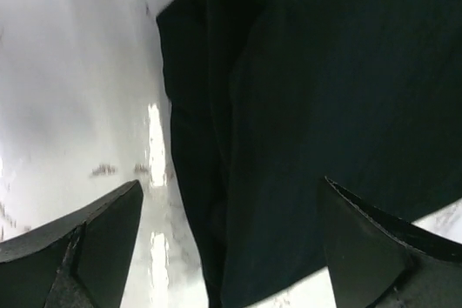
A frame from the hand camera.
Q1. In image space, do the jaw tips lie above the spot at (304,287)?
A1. yes

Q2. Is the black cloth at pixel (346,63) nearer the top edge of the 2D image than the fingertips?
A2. yes

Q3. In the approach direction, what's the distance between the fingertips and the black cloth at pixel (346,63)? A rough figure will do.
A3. 3 in

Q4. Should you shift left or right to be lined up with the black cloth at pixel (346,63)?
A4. right

